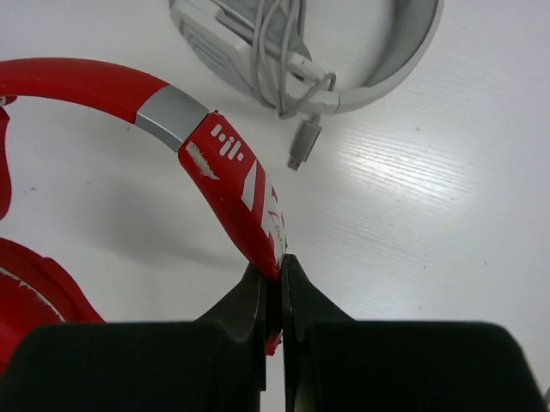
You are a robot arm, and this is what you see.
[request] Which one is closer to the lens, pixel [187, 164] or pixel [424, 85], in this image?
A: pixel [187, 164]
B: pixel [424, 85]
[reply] A
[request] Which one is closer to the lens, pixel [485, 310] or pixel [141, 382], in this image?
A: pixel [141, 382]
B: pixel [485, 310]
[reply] A
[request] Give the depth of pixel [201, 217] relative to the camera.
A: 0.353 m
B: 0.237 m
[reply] A
